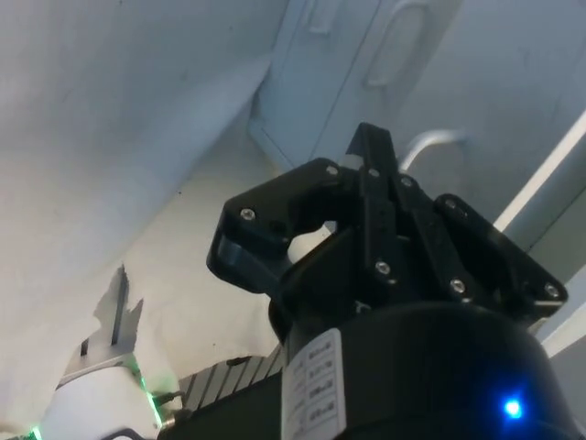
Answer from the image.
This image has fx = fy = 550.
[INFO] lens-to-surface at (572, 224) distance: 33.4cm
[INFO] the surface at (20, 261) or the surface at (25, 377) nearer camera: The surface at (20, 261)
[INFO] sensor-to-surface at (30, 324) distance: 60.9cm
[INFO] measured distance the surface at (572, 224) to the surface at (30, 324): 53.9cm
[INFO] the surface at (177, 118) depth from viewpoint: 51.3cm
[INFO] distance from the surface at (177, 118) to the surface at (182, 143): 2.7cm
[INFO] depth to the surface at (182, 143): 53.1cm
